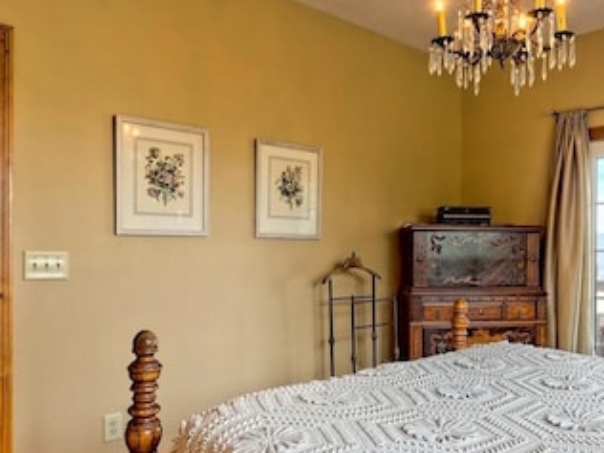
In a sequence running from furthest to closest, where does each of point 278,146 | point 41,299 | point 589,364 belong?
point 278,146
point 41,299
point 589,364

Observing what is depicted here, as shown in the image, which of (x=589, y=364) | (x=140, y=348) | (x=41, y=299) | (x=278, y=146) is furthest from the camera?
(x=278, y=146)

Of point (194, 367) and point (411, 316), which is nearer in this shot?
point (194, 367)

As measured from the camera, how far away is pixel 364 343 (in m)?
3.82

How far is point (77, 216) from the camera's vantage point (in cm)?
280

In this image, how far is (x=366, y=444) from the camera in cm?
119

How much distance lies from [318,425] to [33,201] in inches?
74.0

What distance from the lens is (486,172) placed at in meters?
4.28

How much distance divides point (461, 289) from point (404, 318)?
431 mm

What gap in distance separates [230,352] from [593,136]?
8.89ft

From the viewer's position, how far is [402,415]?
4.55 feet

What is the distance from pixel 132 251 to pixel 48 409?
0.80m

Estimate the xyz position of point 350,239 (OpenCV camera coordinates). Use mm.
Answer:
(344, 97, 3813)

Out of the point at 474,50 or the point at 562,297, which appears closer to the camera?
the point at 474,50

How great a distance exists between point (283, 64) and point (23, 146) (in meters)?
1.50

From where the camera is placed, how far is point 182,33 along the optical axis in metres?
3.14

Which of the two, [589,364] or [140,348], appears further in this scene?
[589,364]

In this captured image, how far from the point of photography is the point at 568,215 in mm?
3634

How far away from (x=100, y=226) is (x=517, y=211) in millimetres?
2791

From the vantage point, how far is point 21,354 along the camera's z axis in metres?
2.63

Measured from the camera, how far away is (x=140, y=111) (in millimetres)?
2989

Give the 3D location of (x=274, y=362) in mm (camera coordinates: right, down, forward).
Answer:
(-147, 812, 3393)

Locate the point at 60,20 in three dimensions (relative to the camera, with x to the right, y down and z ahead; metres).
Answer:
(-1.03, -0.89, 2.80)
